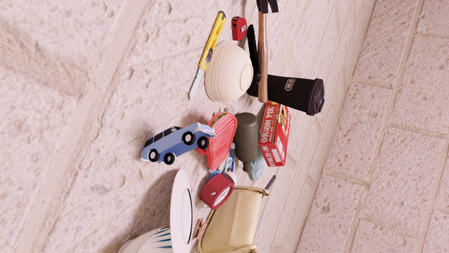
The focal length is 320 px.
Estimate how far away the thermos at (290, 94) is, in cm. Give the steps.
Edge pixels: (246, 91), (323, 97)
Actual size across the view: about 22.7 cm
Size in the image = sqrt((323 - 246)^2 + (97 - 91)^2) = 77 px
Depth = focal length * actual size / size in the image = 320 * 22.7 / 77 = 94.3 cm
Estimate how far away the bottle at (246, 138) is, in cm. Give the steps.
Edge pixels: (246, 112), (246, 172)
Actual size across the view: about 18.4 cm
Size in the image = 172 - 112 = 60 px
Depth = focal length * actual size / size in the image = 320 * 18.4 / 60 = 98.1 cm
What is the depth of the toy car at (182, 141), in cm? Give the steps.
Edge pixels: (140, 160), (212, 128)
Actual size across the view: about 14.7 cm
Size in the image = sqrt((212 - 140)^2 + (160 - 128)^2) = 79 px
Depth = focal length * actual size / size in the image = 320 * 14.7 / 79 = 59.5 cm
